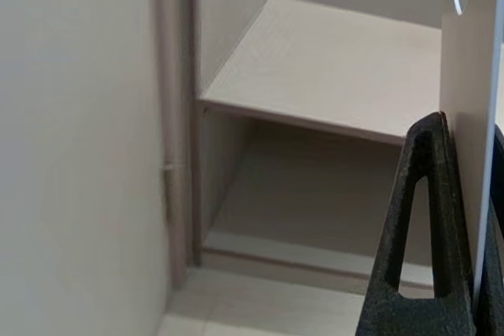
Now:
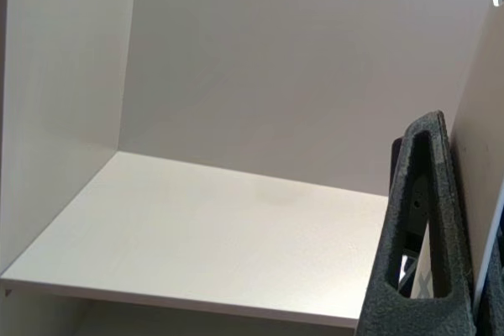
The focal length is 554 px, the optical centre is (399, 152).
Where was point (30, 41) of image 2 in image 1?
out of view
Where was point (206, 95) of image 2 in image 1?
out of view
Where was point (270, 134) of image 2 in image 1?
out of view
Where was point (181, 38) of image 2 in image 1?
out of view
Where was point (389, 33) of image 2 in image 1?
out of view
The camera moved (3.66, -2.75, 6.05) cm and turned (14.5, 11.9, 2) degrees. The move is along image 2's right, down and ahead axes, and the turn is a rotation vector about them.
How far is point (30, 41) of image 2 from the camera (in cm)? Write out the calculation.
Match in image 1: out of view, so can't triangulate
Depth ≈ 71.6 cm
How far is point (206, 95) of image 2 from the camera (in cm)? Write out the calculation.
Match in image 1: out of view, so can't triangulate
Depth ≈ 120.7 cm
